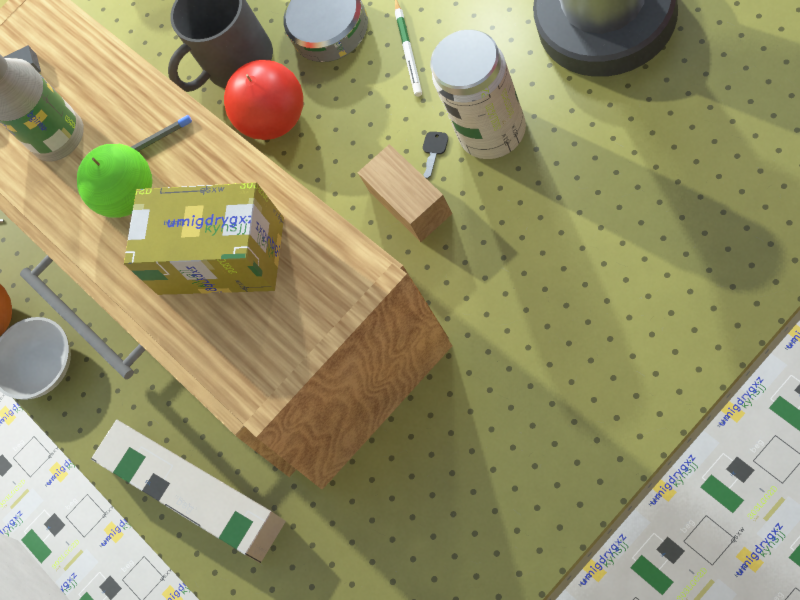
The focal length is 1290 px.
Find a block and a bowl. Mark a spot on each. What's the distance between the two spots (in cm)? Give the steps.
Block: pixel (405, 192), depth ≈ 122.0 cm
Bowl: pixel (33, 358), depth ≈ 130.2 cm
Offset across the image ≈ 40.9 cm
Depth offset = 130.2 - 122.0 = 8.2 cm
Total distance = √(offset across the image² + depth offset²) = √(40.9² + 8.2²) = 41.7 cm
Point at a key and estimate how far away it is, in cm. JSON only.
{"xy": [434, 149], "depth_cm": 127.4}
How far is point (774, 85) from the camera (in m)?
1.21
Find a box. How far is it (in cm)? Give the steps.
Location: (205, 239)
Edges: (128, 241), (281, 236)
Span in the image = √((281 - 128)² + (241 - 236)²) = 153 px
Real span ≈ 12.5 cm
Distance from the camera = focal length · real span / span in the image = 1290 · 12.5 / 153 = 105.4 cm
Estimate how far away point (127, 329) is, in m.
1.11
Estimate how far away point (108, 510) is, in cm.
217.0
